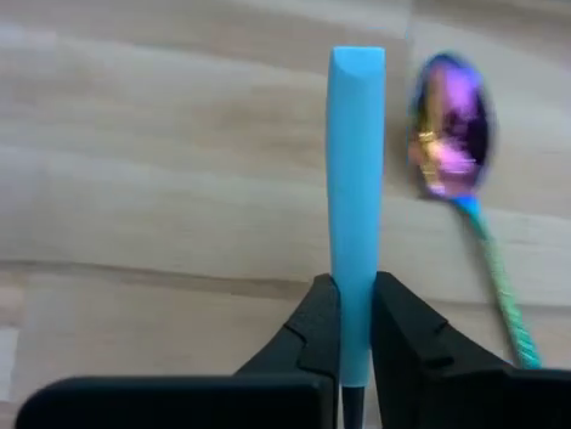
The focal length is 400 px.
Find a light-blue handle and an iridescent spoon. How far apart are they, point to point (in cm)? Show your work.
Light-blue handle: at (355, 74), depth ~ 7.9 cm
Iridescent spoon: at (450, 146), depth ~ 14.3 cm
Gap across the image ~ 4.2 cm
Depth gap = 14.3 - 7.9 = 6.4 cm
Straight-line distance = sqrt(gap across the image**2 + depth gap**2) = sqrt(4.2**2 + 6.4**2) = 7.7 cm
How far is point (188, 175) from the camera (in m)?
0.15
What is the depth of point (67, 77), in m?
0.14
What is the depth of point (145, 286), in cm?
14.2
